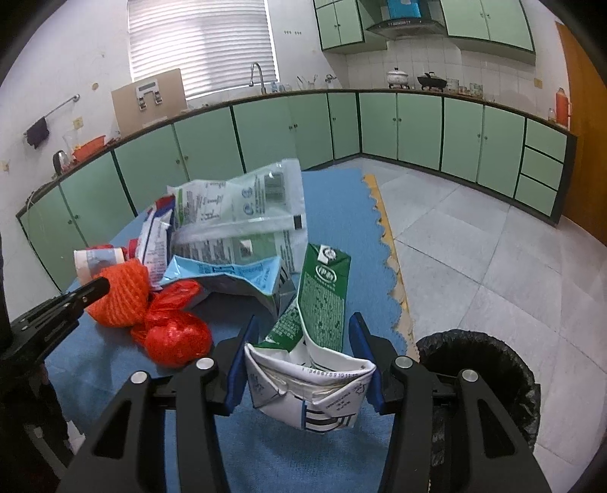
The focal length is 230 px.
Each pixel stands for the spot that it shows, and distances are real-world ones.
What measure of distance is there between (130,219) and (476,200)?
97.14 inches

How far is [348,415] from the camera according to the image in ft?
0.26

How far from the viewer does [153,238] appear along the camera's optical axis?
0.22m

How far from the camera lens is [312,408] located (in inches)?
2.95

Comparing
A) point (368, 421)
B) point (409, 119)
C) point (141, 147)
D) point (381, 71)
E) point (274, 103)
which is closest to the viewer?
point (368, 421)

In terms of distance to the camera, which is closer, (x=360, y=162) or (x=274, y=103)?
(x=274, y=103)

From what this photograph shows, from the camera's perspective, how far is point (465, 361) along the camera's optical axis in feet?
1.19

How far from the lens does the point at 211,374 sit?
0.229 feet

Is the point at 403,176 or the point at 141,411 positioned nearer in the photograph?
the point at 141,411

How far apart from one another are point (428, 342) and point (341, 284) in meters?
0.31

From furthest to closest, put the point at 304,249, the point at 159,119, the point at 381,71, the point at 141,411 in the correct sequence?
the point at 381,71 > the point at 159,119 > the point at 304,249 > the point at 141,411

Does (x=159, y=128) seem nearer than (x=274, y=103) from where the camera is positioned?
Yes

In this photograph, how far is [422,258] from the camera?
0.98m

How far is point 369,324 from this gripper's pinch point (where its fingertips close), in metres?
0.07

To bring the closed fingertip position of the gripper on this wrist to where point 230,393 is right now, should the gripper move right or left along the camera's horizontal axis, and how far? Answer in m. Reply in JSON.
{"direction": "left", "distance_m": 0.026}

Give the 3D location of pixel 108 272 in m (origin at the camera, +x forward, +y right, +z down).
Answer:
(0.168, -0.192, 0.014)

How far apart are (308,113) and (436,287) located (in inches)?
66.63

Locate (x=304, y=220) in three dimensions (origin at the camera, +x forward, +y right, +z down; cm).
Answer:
(23.2, 0.0, -3.7)

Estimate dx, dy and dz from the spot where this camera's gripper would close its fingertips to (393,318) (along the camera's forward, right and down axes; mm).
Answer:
(42, 70, 12)

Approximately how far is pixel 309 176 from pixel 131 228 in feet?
1.36

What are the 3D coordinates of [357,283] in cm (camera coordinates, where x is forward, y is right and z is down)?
(20.7, 4.8, 2.3)

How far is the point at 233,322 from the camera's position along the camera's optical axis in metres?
0.19

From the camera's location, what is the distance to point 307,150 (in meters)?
1.89

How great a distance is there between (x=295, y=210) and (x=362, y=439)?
0.674 feet

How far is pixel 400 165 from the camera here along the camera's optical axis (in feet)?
6.65

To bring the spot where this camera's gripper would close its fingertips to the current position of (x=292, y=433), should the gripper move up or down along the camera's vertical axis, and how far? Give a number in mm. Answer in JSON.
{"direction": "down", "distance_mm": 74}

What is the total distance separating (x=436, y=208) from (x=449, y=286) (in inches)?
27.92
